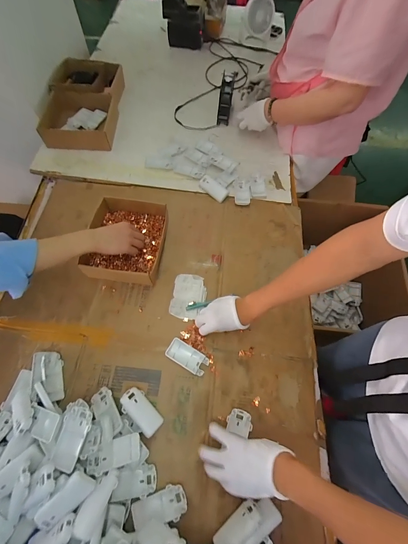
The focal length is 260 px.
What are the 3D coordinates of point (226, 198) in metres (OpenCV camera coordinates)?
(0.065, -0.216, 0.759)

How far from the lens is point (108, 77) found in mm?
905

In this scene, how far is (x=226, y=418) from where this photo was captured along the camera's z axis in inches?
20.87

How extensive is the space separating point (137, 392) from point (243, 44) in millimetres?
1316

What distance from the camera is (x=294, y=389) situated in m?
0.572

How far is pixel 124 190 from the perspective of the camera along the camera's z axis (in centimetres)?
76.1

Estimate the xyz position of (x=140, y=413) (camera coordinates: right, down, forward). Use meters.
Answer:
(-0.126, 0.280, 0.510)

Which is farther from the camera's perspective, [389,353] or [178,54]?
[178,54]

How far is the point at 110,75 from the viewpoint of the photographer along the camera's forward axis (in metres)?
0.897

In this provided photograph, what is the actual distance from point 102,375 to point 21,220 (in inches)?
36.38

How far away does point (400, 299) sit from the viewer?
0.946 m

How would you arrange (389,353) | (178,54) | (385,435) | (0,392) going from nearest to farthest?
(385,435)
(389,353)
(0,392)
(178,54)

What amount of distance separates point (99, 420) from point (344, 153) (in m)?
0.965

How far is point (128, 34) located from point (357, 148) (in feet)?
3.318

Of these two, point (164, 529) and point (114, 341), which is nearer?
point (164, 529)

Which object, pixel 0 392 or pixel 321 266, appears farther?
pixel 0 392

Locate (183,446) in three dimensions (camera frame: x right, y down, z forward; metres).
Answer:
(-0.040, 0.346, 0.513)

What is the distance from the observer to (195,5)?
98.2 centimetres

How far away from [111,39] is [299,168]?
910 millimetres

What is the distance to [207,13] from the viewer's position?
1040 millimetres

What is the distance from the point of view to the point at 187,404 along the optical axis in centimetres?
54.2

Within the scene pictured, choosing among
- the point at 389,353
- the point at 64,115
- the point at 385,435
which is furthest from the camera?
the point at 64,115

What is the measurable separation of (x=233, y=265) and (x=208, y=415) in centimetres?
35.5
